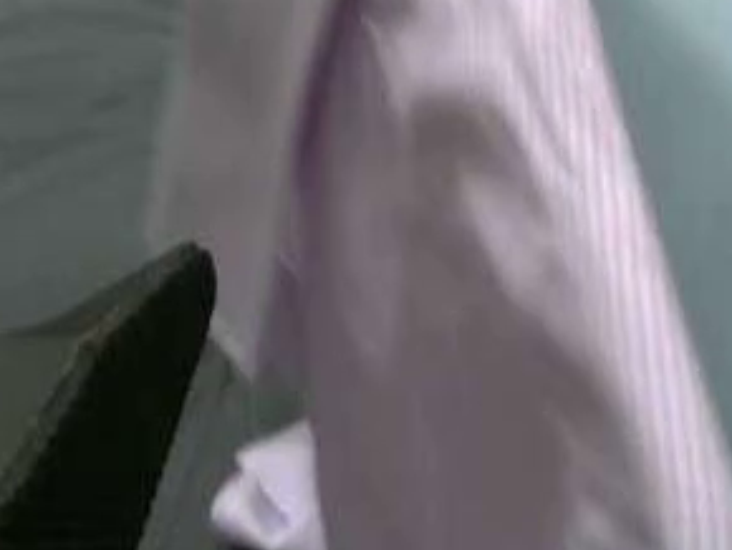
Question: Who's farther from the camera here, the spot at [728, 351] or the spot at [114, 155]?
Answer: the spot at [114, 155]

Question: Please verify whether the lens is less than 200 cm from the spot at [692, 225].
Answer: yes

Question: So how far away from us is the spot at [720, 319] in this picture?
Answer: approximately 64.3 cm

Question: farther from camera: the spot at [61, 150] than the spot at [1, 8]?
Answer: no

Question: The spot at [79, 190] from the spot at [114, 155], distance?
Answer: approximately 5.8 cm

